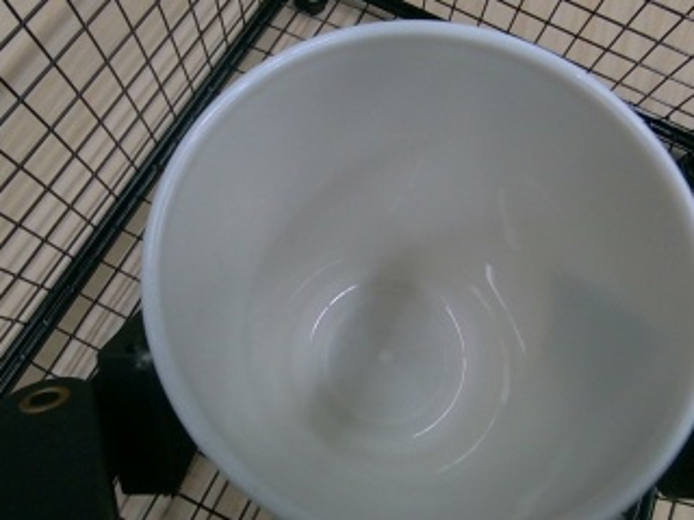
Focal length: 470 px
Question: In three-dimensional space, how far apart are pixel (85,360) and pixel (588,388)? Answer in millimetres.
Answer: approx 153mm

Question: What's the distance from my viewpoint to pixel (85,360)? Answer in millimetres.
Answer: It's about 159mm away.

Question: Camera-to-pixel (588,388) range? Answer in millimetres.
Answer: 76mm from the camera.

